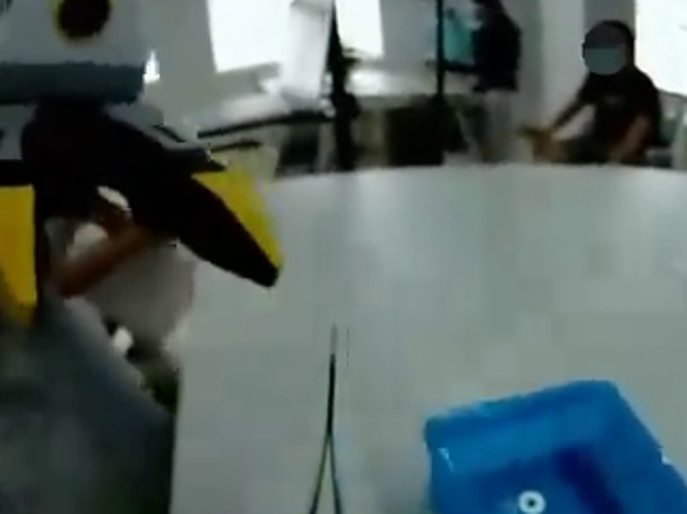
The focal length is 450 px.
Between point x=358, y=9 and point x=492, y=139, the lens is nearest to point x=492, y=139.
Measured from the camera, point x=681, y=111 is 196 cm away.
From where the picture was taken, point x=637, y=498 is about 18 cm away.
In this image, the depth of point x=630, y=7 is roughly 266 cm.
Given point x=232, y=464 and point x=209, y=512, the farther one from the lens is point x=232, y=464.
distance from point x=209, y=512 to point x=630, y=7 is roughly 407 cm
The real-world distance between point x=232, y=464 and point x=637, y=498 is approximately 25 cm.
